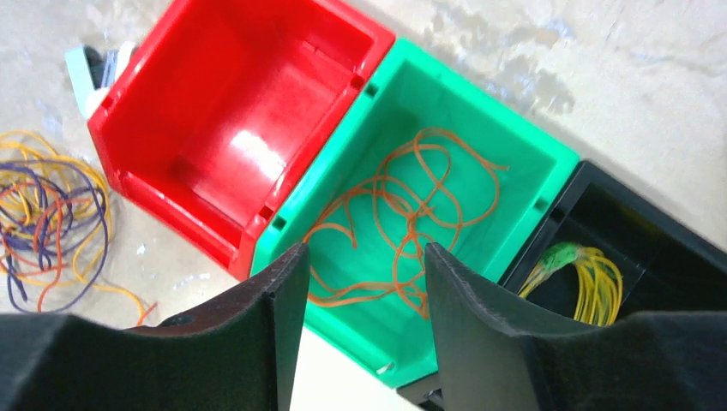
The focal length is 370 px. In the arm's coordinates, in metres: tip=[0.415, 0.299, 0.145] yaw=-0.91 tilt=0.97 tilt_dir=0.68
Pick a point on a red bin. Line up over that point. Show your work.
Red bin: pixel (213, 123)
Going straight down, the gripper lands at: (374, 244)
Offset right in the picture ≈ -0.124 m
Offset up in the picture ≈ 0.094 m
Picture right, in the arm's axes = (cos(yaw), sin(yaw)) = (cos(-0.91), sin(-0.91)) = (0.614, -0.790)
Picture up, in the arm's axes = (-sin(yaw), cos(yaw)) = (0.790, 0.614)
Move = offset right × picture right + offset up × picture up = -0.124 × (0.614, -0.790) + 0.094 × (0.790, 0.614) = (-0.002, 0.156) m
Goal = tip + move = (0.415, 0.299) + (-0.002, 0.156) = (0.413, 0.455) m
Distance to move = √((-0.002)² + 0.156²) = 0.156 m
Lined up to begin with (within 0.02 m)? 0.156 ≥ 0.02, so no
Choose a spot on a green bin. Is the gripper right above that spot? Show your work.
Green bin: pixel (417, 96)
Going straight down, the gripper lands at: (374, 244)
Offset right in the picture ≈ 0.029 m
Offset up in the picture ≈ 0.094 m
Picture right, in the arm's axes = (cos(yaw), sin(yaw)) = (cos(-0.91), sin(-0.91)) = (0.614, -0.790)
Picture up, in the arm's axes = (-sin(yaw), cos(yaw)) = (0.790, 0.614)
Move = offset right × picture right + offset up × picture up = 0.029 × (0.614, -0.790) + 0.094 × (0.790, 0.614) = (0.092, 0.035) m
Goal = tip + move = (0.415, 0.299) + (0.092, 0.035) = (0.507, 0.334) m
Distance to move = √(0.092² + 0.035²) = 0.098 m
Lined up (within 0.02 m)? 0.098 ≥ 0.02, so no
